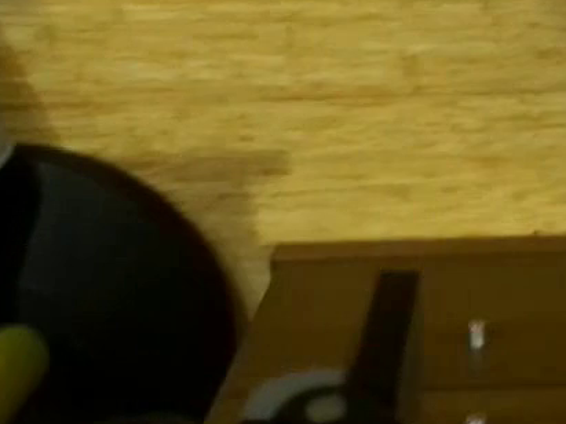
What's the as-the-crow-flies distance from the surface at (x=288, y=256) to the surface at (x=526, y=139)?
23.7 centimetres
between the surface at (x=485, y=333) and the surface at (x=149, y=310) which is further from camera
the surface at (x=149, y=310)
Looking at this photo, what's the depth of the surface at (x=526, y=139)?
87.2 centimetres
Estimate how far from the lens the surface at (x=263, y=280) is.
96.7 centimetres
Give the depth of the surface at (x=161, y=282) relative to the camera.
93.7 centimetres
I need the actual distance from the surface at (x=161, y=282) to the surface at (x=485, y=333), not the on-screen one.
32.1 centimetres
